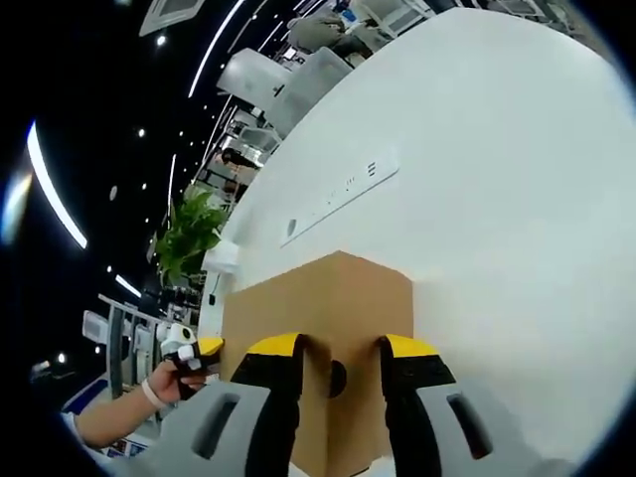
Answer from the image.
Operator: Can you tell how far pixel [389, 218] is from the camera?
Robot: 22.9cm.
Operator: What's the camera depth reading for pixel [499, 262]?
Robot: 12.1cm.
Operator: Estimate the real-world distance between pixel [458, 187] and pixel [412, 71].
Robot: 30.7cm.
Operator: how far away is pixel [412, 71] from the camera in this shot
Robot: 28.5cm.
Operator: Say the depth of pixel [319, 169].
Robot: 42.2cm.
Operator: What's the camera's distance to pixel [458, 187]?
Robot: 16.9cm.
